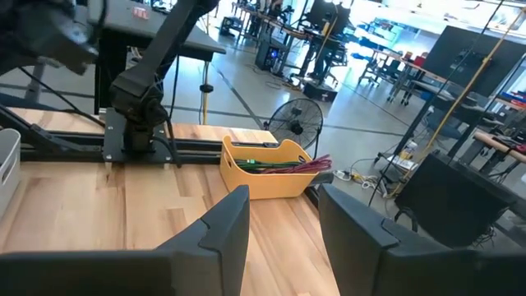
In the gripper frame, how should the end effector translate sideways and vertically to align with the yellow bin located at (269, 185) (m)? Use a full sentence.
The in-plane displacement from the gripper axis to the yellow bin located at (269, 185) amounts to 0.006 m right and 0.200 m down.
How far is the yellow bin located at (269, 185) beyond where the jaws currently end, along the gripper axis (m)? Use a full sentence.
The fingertips would draw level with the yellow bin located at (269, 185) after a forward move of 0.380 m.
